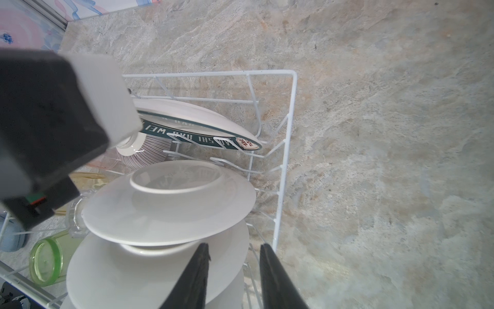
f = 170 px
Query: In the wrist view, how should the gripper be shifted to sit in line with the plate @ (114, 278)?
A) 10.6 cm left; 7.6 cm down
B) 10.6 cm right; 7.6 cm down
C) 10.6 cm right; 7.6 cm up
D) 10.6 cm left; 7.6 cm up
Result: A) 10.6 cm left; 7.6 cm down
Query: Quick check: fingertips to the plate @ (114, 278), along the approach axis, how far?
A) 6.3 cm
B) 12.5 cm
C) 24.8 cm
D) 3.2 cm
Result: D) 3.2 cm
